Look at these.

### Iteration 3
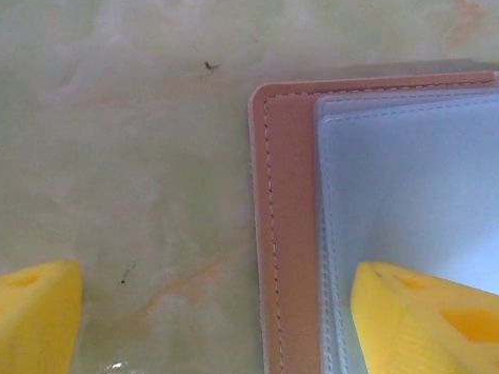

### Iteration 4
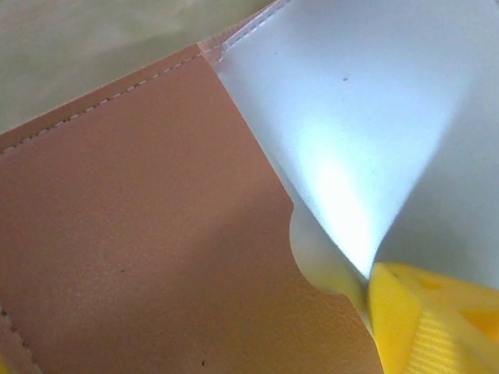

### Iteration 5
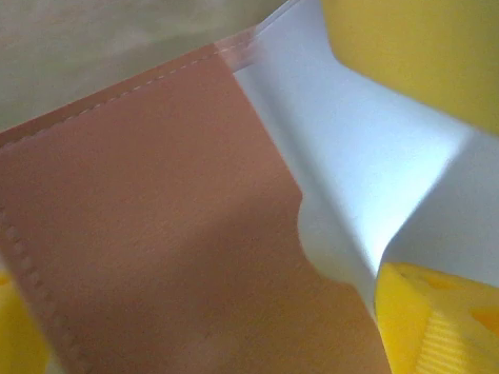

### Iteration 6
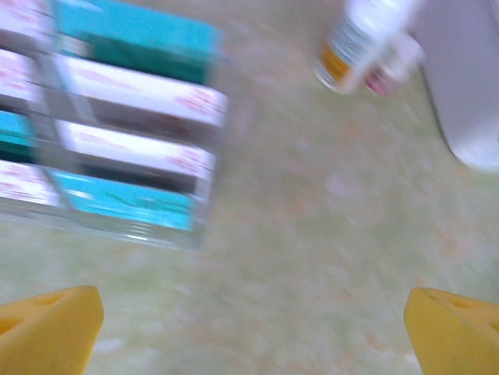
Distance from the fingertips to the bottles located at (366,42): 22 cm.
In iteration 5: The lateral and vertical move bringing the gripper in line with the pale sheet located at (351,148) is 3 cm to the right and 2 cm up.
